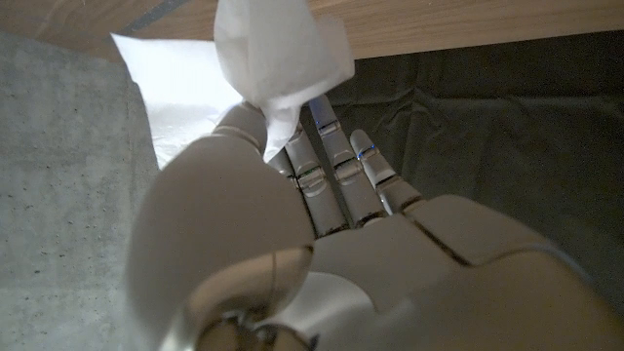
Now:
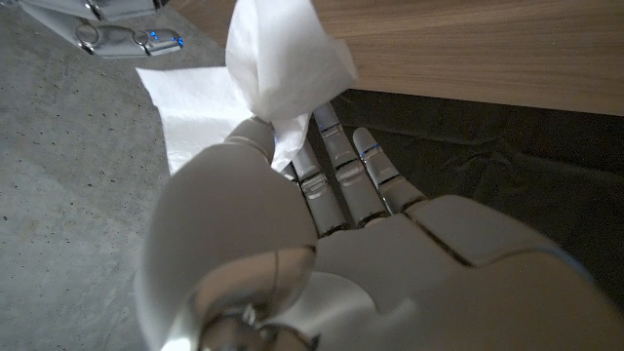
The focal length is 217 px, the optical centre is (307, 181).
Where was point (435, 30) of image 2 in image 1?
[326, 11]
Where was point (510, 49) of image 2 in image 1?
[398, 14]
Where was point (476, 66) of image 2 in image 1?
[376, 31]
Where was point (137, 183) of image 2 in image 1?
[92, 244]
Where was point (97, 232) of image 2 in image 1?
[73, 309]
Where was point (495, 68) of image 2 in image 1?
[392, 30]
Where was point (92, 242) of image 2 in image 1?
[72, 320]
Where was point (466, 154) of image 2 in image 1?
[392, 111]
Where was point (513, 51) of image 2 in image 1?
[401, 15]
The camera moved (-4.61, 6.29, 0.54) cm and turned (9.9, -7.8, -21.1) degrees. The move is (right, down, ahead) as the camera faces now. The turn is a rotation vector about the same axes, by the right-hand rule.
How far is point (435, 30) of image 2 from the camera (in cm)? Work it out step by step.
In image 1: (326, 11)
Lens distortion: small, but non-square pixels can throw off triangulation
Estimated depth ≈ 28.8 cm
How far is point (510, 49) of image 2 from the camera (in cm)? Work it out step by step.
In image 1: (398, 14)
Lens distortion: small, but non-square pixels can throw off triangulation
Estimated depth ≈ 26.0 cm
